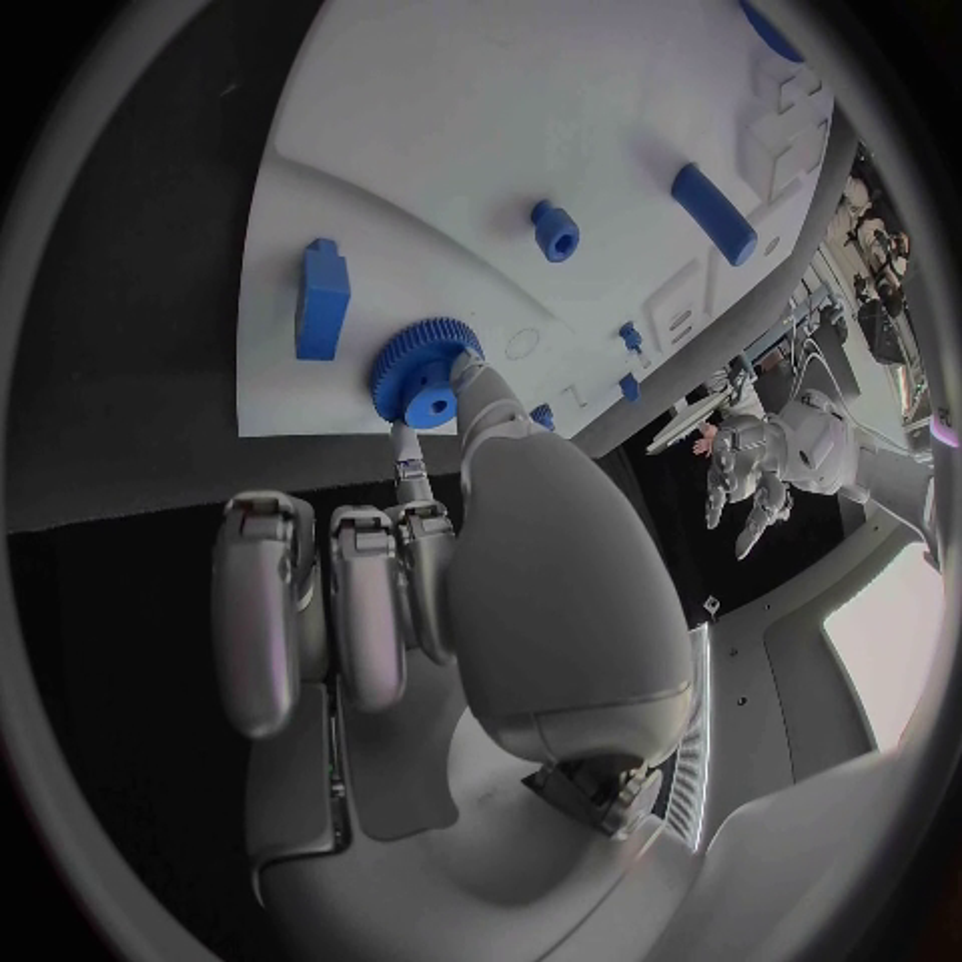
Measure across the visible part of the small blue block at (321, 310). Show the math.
Physical span ≈ 3.1 cm
Edge pixels: (316, 360), (330, 238)
Span in the image = √((330 - 316)² + (360 - 238)²) = 123 px
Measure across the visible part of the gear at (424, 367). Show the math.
Physical span ≈ 4.9 cm
Edge pixels: (397, 422), (448, 320)
Span in the image = √((448 - 397)² + (422 - 320)²) = 114 px
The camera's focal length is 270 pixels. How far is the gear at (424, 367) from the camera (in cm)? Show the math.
Depth = focal length × physical span / span in the image = 270 × 4.9 / 114 = 11.6 cm
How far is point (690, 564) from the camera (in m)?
2.31
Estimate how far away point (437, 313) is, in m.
0.11
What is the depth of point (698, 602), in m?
2.25
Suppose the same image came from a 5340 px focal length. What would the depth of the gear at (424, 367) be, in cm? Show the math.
Depth = focal length × physical span / span in the image = 5340 × 4.9 / 114 = 229.5 cm
